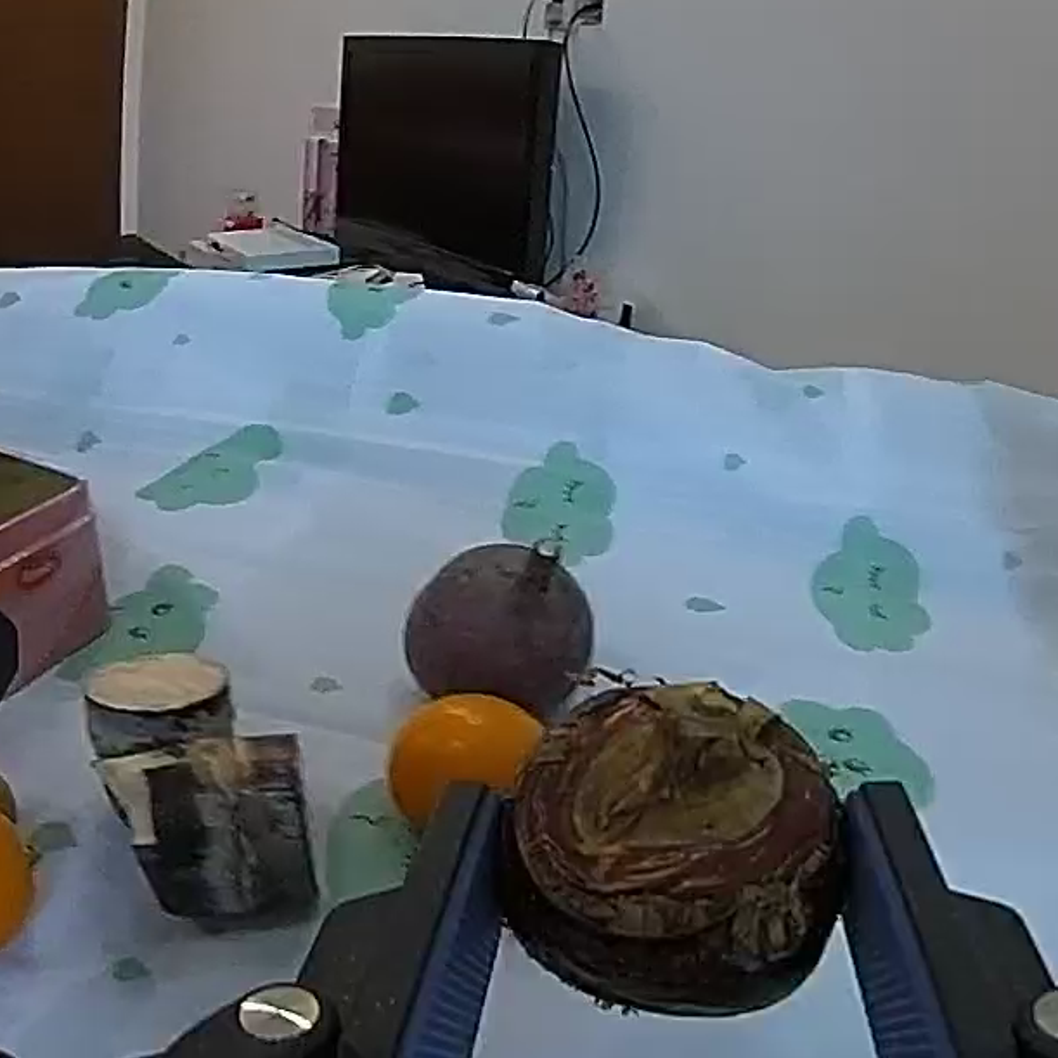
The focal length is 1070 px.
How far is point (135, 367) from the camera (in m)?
0.441
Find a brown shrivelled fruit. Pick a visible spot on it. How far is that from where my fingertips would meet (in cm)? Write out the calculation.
Where the fingertips would meet: at (675, 830), depth ≈ 12.9 cm
Brown shrivelled fruit: at (681, 844), depth ≈ 10.4 cm
Ahead = object depth − fingertip depth = 10.4 − 12.9 = -2.5 cm
Right of the fingertips ≈ 0.0 cm
Down from the fingertips ≈ -0.6 cm
Straight-line distance = √(ahead² + right² + down²) = √((-2.5)² + 0.0² + (-0.6)²) = 2.6 cm
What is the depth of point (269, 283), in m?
0.468
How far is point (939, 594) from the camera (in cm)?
38.5
